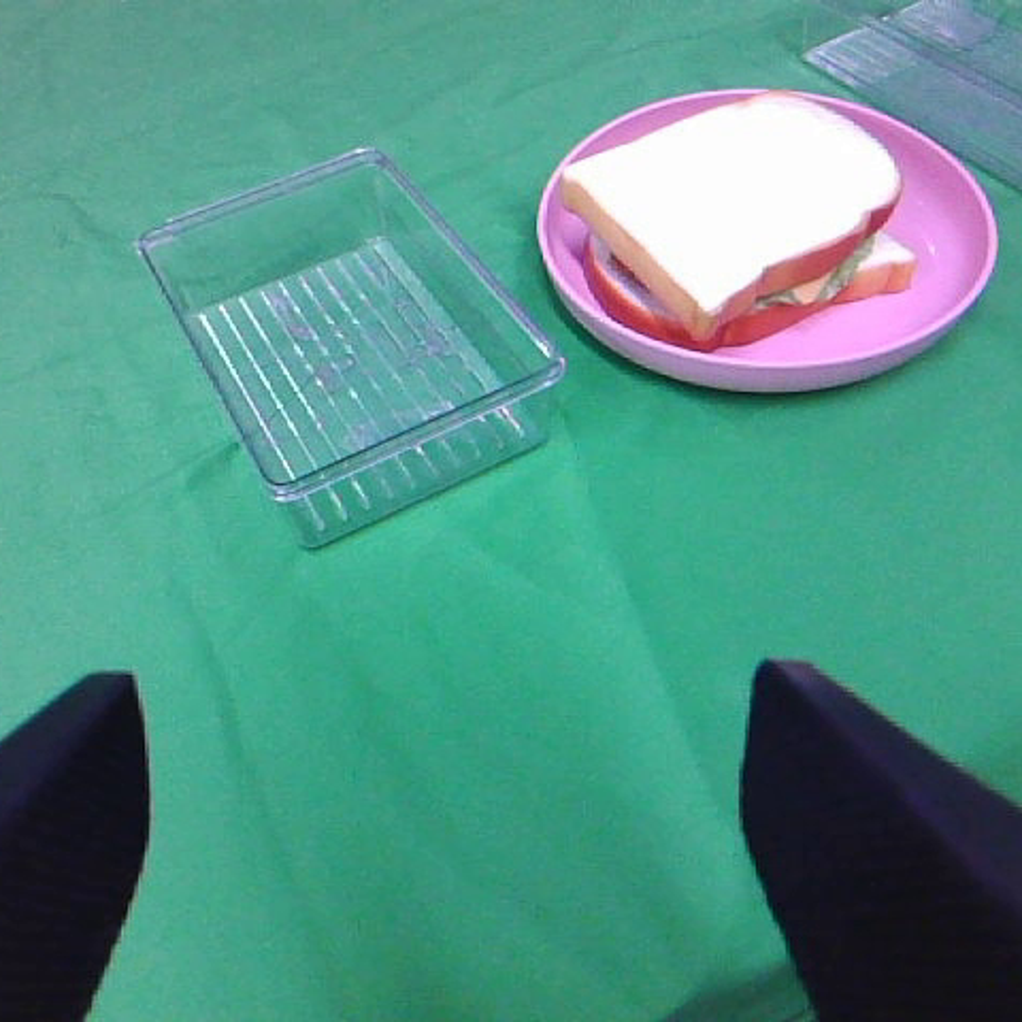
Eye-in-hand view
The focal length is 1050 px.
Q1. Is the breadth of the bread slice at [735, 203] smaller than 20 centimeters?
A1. Yep

